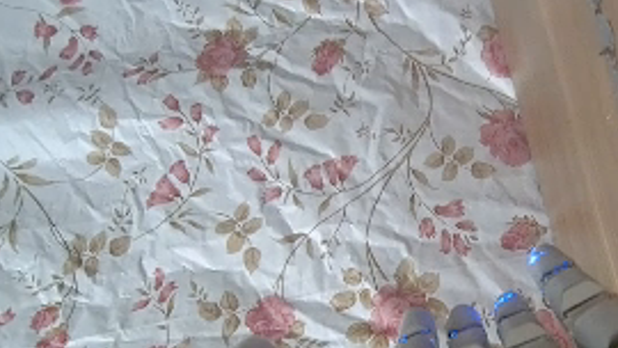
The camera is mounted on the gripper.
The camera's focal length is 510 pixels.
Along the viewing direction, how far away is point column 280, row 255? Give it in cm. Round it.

It's 54cm away.

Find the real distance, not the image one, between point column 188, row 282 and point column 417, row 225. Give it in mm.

Around 237mm.

